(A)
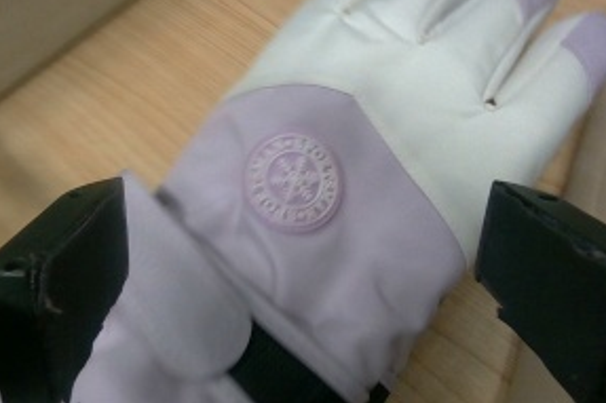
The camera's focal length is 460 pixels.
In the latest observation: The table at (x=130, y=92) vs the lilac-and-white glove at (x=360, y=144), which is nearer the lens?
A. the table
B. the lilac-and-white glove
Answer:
B. the lilac-and-white glove
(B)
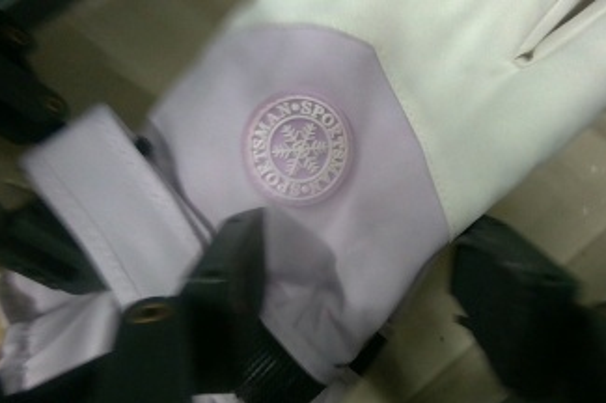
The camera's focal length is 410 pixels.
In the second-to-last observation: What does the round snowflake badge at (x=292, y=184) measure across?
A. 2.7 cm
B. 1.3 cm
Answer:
A. 2.7 cm
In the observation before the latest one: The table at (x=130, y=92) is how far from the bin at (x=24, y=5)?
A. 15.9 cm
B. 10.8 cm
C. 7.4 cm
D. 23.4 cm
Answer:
C. 7.4 cm
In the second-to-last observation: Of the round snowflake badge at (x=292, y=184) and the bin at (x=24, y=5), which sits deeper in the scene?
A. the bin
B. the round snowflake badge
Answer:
A. the bin
